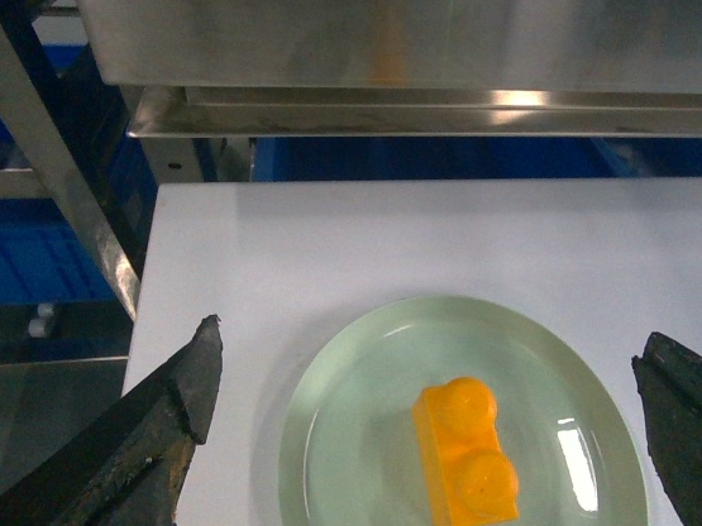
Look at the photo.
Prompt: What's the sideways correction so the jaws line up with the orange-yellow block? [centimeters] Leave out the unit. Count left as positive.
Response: -2.9

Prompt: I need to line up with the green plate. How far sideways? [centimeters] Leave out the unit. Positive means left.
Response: +2.3

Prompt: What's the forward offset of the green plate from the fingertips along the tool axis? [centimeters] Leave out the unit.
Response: 8.5

